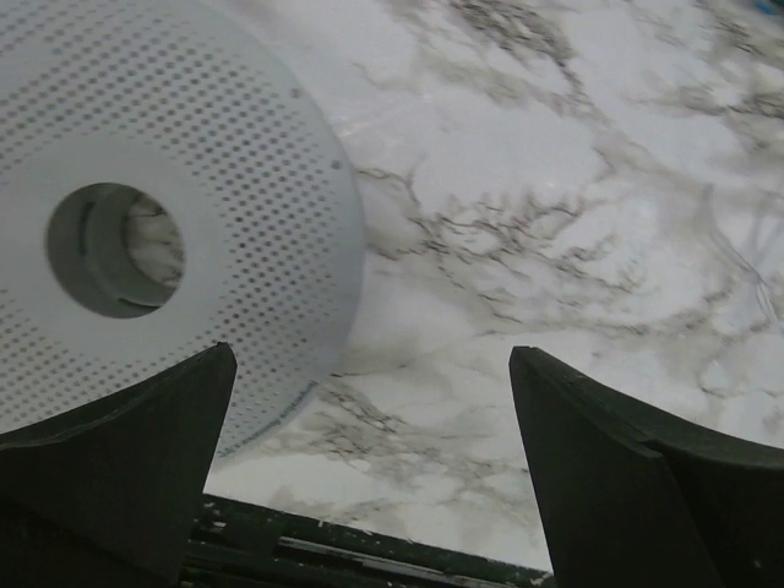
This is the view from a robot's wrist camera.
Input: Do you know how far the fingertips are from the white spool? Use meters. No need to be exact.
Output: 0.13 m from the fingertips.
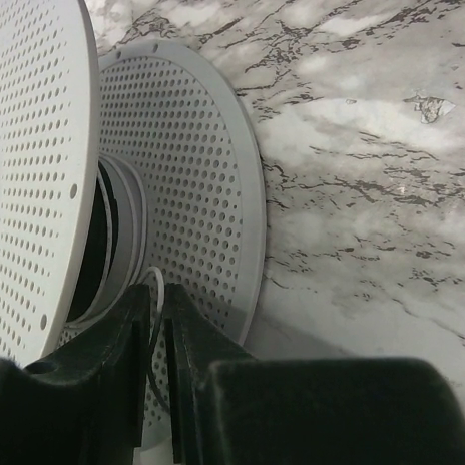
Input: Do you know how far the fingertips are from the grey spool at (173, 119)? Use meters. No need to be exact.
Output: 0.07 m from the fingertips.
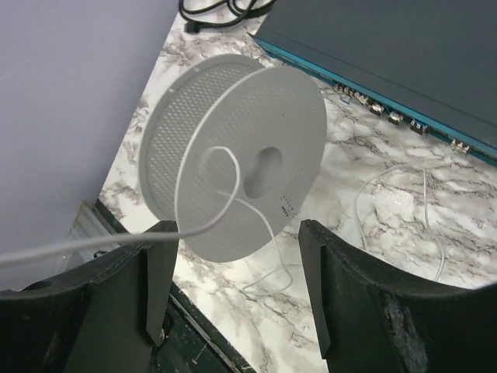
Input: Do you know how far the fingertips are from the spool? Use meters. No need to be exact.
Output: 0.11 m from the fingertips.
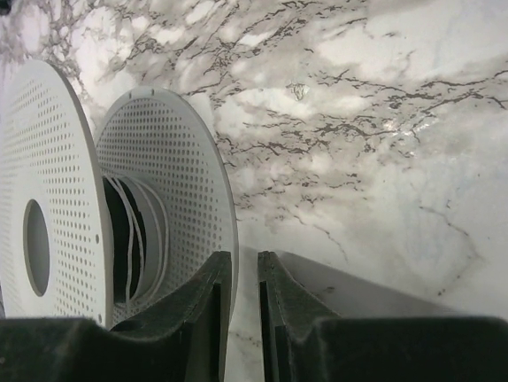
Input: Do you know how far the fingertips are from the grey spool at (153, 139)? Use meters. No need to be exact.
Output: 0.11 m from the fingertips.
